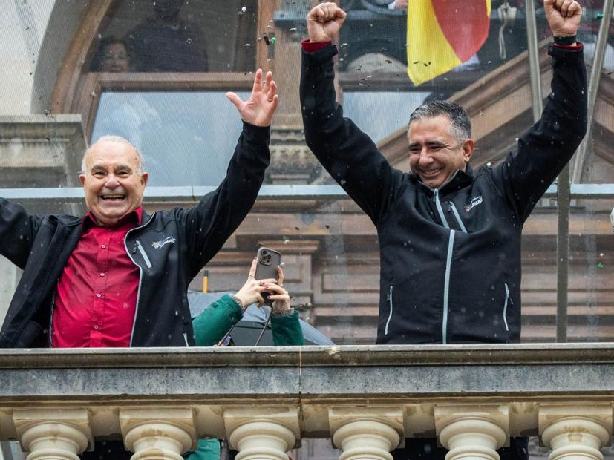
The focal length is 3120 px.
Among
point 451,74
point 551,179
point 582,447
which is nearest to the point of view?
point 582,447

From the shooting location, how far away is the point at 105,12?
1434 cm

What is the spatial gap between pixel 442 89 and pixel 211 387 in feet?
20.9

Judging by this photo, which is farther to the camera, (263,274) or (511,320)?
(263,274)

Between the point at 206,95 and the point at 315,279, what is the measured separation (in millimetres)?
992

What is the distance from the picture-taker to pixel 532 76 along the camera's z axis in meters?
13.3

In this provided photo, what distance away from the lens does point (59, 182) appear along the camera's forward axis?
13694 millimetres

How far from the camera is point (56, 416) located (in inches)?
298

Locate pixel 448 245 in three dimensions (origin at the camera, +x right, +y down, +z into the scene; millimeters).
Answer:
(390, 44, 8580)

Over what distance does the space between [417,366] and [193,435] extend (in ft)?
1.88

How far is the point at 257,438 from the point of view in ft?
24.5

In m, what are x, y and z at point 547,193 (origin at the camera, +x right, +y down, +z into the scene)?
(1.01, -0.16, 13.17)

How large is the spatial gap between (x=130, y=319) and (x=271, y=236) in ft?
19.1

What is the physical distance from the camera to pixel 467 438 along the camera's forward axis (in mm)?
7457

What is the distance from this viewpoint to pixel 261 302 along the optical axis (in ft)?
31.8

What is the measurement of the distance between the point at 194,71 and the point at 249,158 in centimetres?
580

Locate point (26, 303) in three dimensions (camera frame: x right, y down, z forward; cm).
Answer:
(-77, 20, 854)

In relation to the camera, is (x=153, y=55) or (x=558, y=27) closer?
(x=558, y=27)

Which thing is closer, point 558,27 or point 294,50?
point 558,27

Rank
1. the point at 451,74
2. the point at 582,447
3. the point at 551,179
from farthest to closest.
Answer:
the point at 451,74 > the point at 551,179 > the point at 582,447

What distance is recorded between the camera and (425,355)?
7.53m

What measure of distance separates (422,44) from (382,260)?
4829 millimetres

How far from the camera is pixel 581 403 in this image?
24.6 feet
